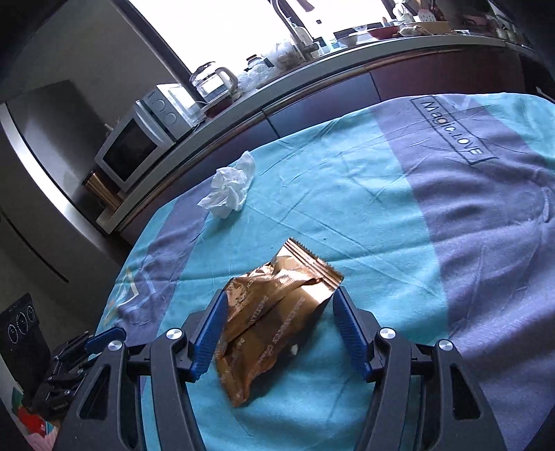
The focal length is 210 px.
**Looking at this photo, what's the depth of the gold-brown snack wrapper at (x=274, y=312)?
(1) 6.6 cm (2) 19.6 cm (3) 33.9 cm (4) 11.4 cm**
(4) 11.4 cm

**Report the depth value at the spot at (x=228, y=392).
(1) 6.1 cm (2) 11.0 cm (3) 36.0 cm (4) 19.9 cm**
(2) 11.0 cm

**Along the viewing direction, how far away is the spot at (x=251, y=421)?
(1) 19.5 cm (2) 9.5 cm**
(2) 9.5 cm

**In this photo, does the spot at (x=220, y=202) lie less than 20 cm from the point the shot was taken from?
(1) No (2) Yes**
(1) No

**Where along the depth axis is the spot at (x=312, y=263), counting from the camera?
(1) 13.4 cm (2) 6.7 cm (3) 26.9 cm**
(1) 13.4 cm

